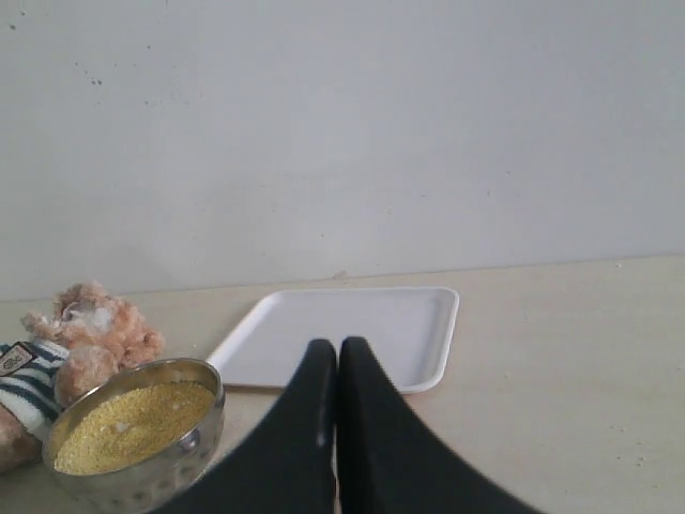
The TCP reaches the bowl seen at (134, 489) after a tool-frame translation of 5.6 in to the left, 9.0 in down and 7.5 in forward.
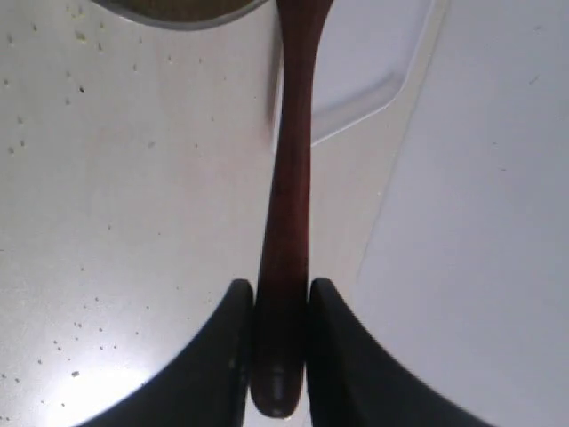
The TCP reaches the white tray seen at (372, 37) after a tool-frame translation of 3.1 in to the right, 2.6 in up and 11.5 in forward.
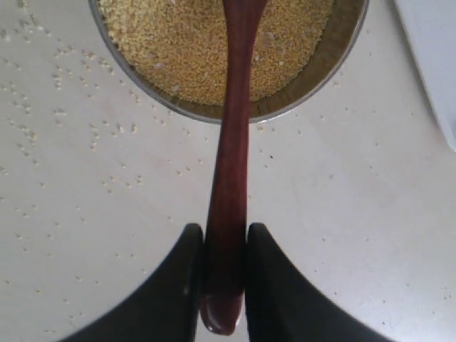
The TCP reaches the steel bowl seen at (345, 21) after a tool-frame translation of 2.6 in to the right, 2.9 in up and 4.1 in forward.
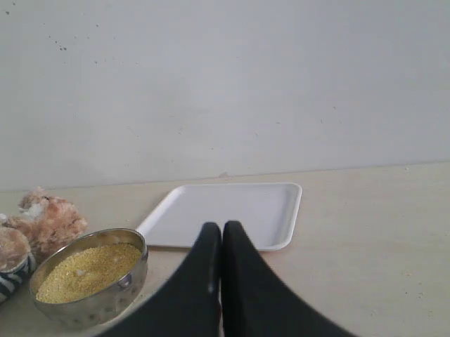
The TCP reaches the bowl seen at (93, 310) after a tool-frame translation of 5.4 in to the left, 8.6 in down and 7.7 in forward.
